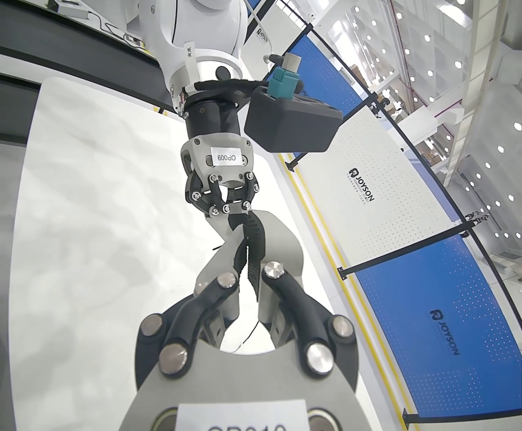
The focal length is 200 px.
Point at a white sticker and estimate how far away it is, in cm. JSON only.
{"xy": [226, 158], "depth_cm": 20.3}
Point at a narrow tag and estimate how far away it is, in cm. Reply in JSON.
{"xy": [190, 58], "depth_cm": 15.0}
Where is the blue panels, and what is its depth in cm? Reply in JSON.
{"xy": [408, 285], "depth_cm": 172.4}
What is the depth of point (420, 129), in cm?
375.5
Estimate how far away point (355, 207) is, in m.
1.45
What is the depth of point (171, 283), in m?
0.28
